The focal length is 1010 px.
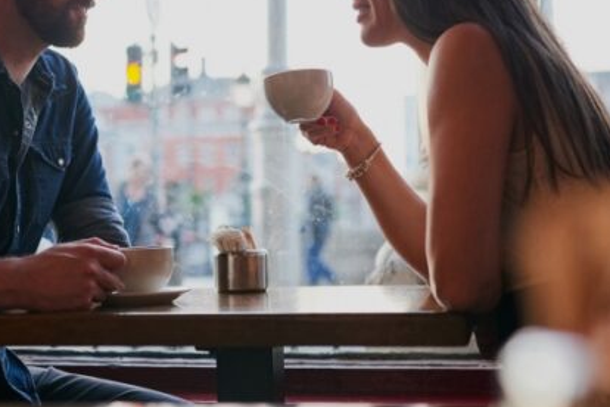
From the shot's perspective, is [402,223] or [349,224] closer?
[402,223]

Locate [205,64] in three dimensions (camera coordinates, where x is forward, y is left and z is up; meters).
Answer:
(3.24, 0.32, 0.45)

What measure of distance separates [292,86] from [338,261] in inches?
59.0

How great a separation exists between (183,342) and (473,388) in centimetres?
165

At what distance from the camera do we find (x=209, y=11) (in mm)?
3224

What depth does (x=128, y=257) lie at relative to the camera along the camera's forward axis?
154 cm

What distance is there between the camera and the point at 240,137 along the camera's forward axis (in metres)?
3.21

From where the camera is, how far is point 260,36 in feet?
10.4

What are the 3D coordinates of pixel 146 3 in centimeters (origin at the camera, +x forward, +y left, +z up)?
(324, 51, 64)

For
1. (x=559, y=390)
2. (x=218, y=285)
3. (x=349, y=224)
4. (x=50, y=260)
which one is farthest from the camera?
(x=349, y=224)

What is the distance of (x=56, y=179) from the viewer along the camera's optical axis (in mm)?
1978

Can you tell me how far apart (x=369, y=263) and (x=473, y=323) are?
1693 mm

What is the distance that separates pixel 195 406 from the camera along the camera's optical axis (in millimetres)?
831

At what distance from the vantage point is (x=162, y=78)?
3249 millimetres

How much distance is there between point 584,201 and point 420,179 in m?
1.42

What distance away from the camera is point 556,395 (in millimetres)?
638

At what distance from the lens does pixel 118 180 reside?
3282 mm

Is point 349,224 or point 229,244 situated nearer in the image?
point 229,244

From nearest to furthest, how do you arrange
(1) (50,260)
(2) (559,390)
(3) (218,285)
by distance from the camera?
1. (2) (559,390)
2. (1) (50,260)
3. (3) (218,285)

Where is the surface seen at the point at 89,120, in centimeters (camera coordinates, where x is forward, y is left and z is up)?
(211, 45, 17)

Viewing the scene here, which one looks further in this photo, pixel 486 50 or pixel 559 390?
pixel 486 50

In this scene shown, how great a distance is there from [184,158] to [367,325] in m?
2.03

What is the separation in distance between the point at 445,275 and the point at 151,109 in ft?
6.74
